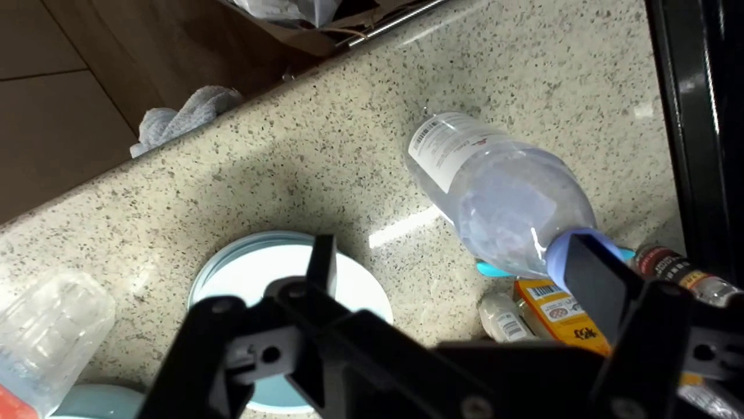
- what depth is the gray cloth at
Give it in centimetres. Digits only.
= 46.9
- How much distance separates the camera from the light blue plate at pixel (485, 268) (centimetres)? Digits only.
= 48.4
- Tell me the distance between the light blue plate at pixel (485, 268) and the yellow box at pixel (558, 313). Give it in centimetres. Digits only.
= 8.9
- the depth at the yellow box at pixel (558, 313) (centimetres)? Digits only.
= 45.9
